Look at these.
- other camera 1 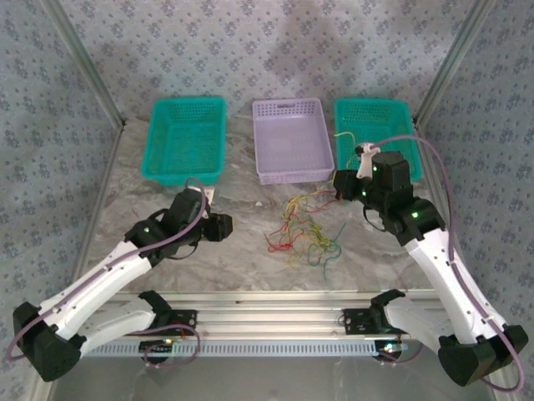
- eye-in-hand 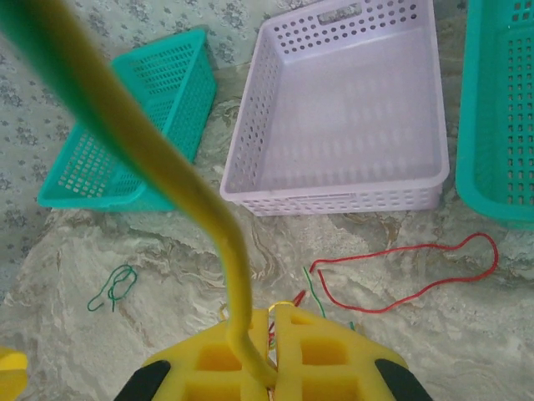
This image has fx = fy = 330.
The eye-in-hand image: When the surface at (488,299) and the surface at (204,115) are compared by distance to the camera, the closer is the surface at (488,299).
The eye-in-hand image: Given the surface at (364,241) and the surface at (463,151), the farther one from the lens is the surface at (364,241).
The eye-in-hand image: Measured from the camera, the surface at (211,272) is 45.7 centimetres away.
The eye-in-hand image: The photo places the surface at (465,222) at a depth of 34.6 centimetres.
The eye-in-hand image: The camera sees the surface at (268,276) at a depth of 41.8 centimetres.
